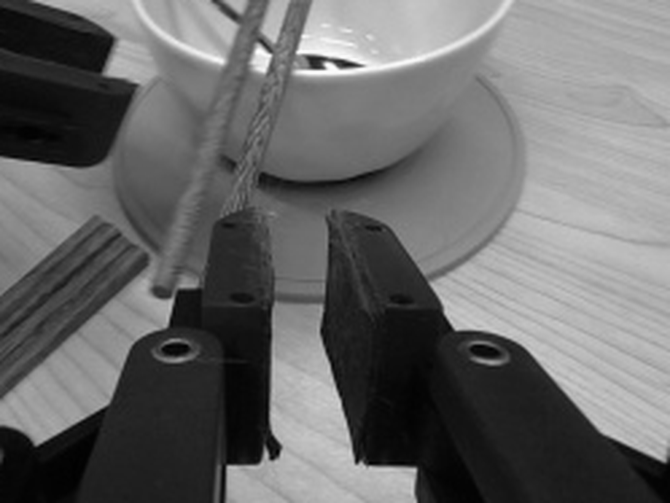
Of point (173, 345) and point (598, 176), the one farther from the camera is point (598, 176).
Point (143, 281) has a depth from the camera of 19 centimetres.
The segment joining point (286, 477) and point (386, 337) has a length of 9 centimetres.
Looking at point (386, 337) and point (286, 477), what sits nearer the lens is point (386, 337).
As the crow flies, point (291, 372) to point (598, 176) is 14 centimetres.
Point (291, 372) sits 17 centimetres from the camera.
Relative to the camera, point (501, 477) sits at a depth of 6 centimetres.
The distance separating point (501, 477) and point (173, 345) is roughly 4 centimetres.
